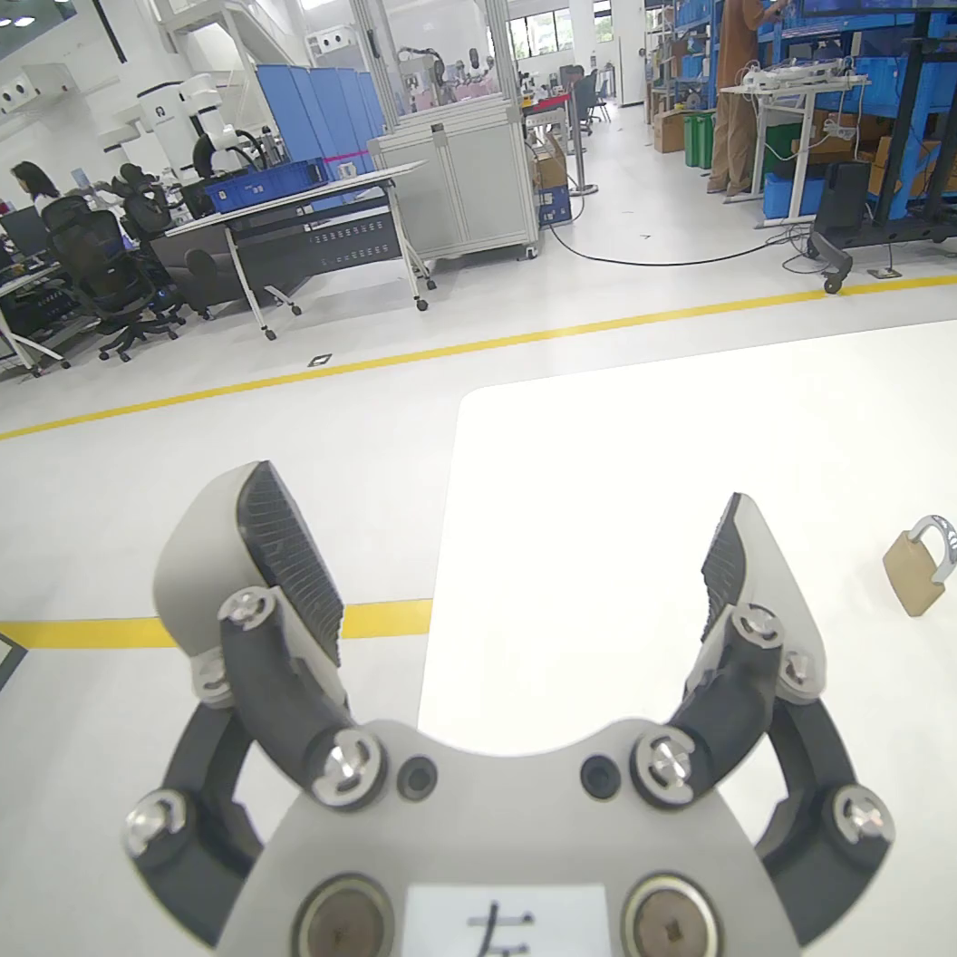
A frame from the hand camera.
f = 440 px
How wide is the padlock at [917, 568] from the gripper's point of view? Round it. It measures about 4 centimeters.
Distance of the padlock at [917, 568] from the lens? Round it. Somewhere near 26 centimeters.
